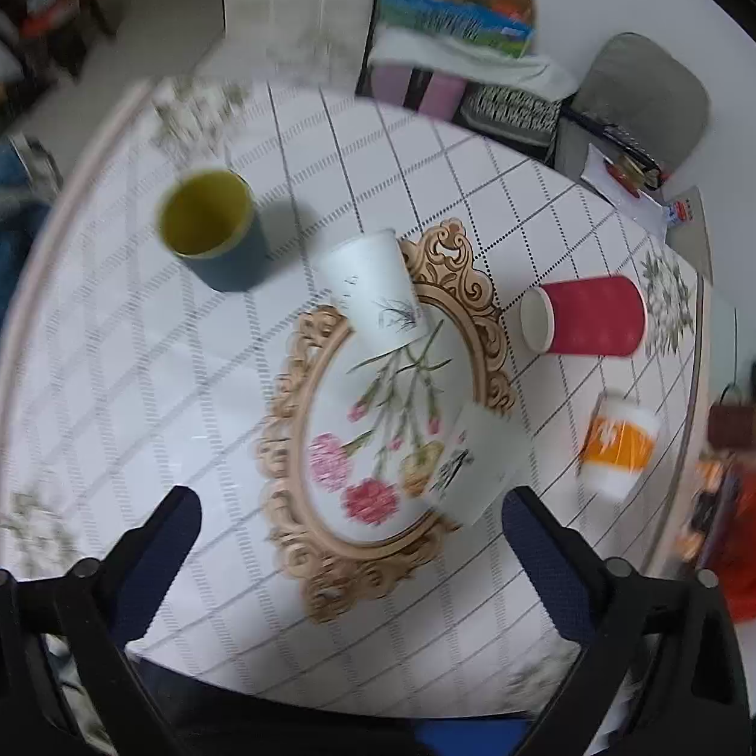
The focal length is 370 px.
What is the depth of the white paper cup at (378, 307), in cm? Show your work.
True span ≈ 11.0 cm
Edges: (352, 238), (394, 350)
Apparent span = √((394 − 352)² + (350 − 238)²) = 120 px
Distance = focal length × true span / apparent span = 370 × 11.0 / 120 = 33.9 cm
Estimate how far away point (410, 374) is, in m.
0.373
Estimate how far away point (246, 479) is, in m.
0.357
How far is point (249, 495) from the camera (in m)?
0.357
